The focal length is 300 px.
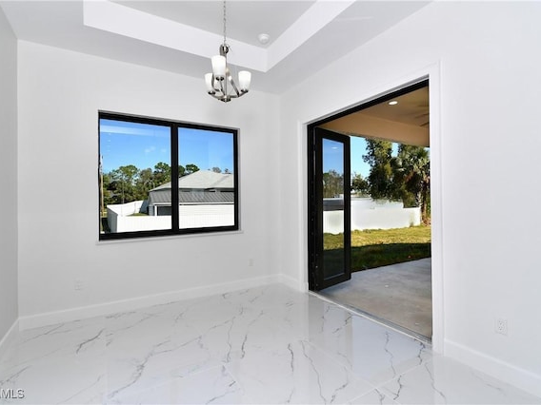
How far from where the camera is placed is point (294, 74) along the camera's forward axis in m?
3.52

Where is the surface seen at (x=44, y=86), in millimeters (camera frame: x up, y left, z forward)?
(1115, 2164, 2782)

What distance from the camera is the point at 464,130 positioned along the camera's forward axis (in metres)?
2.11

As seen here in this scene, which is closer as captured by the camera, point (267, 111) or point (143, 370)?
point (143, 370)

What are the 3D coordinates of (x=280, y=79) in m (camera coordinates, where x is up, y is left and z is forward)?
(1.51, -0.12, 3.65)

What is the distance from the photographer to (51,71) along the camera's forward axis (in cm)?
282

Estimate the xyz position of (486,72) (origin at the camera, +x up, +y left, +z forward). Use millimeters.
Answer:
(854, -1415, 1988)

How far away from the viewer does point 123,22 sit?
8.73 feet

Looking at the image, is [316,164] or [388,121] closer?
[316,164]

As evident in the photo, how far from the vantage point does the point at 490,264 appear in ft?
6.54

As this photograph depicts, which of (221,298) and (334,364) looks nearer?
(334,364)

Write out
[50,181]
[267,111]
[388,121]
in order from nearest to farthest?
1. [50,181]
2. [267,111]
3. [388,121]

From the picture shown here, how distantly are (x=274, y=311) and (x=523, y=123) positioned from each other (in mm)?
2550

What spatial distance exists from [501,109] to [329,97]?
171cm

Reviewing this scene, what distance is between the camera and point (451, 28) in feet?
7.09

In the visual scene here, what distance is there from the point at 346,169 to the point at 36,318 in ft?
12.5

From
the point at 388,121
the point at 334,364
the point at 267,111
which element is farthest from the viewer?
the point at 388,121

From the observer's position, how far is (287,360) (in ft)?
7.09

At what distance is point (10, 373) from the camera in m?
1.98

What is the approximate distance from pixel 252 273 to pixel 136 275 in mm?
1462

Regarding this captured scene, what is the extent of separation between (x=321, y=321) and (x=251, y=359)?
0.95m

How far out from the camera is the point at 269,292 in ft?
12.3

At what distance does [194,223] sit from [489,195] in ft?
9.75
